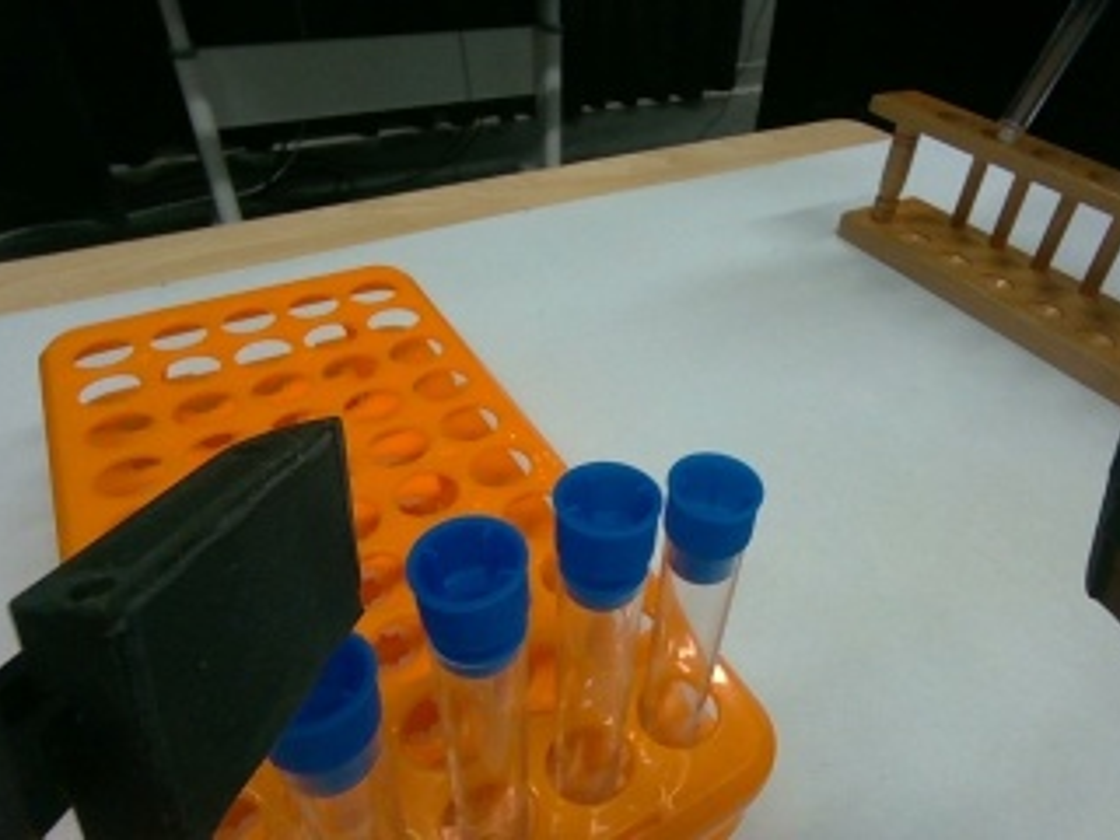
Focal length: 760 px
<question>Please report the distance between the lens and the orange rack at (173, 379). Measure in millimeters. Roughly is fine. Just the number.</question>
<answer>243</answer>
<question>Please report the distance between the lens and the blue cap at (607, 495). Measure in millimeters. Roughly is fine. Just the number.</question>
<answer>116</answer>
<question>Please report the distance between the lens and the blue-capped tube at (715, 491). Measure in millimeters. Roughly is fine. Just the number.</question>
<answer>131</answer>
